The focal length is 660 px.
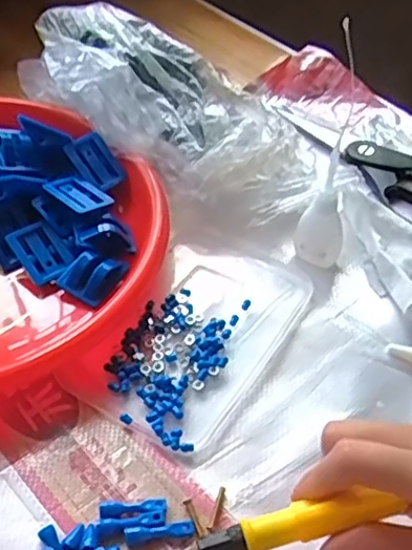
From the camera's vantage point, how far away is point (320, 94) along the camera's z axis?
650mm

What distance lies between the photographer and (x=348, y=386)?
1.365 ft

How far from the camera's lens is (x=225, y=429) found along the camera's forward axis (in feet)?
1.306

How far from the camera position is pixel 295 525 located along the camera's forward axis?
29.2 cm

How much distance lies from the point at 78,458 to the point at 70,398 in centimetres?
4.3

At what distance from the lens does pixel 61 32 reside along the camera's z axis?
57.7 cm

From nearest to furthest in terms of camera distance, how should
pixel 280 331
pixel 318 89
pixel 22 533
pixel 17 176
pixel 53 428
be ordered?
1. pixel 22 533
2. pixel 53 428
3. pixel 280 331
4. pixel 17 176
5. pixel 318 89

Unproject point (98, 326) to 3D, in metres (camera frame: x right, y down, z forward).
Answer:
(-0.073, 0.035, 0.439)

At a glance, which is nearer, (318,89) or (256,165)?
(256,165)

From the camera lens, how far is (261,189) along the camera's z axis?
0.504 m

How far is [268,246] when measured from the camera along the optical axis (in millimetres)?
501

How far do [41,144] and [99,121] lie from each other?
0.054m

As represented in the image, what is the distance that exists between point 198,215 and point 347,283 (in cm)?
12.5

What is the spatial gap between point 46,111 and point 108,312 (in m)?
0.199

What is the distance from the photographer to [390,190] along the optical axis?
54.8 centimetres

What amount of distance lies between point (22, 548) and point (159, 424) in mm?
103

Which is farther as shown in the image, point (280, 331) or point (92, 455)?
point (280, 331)

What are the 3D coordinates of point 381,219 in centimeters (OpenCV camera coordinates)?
(13.3, -4.1, 50.5)

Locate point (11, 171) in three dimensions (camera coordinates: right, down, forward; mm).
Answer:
(-145, -76, 494)

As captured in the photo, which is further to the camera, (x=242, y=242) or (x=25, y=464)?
(x=242, y=242)

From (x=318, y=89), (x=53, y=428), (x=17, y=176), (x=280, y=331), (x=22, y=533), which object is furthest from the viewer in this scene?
(x=318, y=89)

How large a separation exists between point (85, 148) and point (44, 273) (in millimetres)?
114

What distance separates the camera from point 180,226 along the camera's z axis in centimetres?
52.4
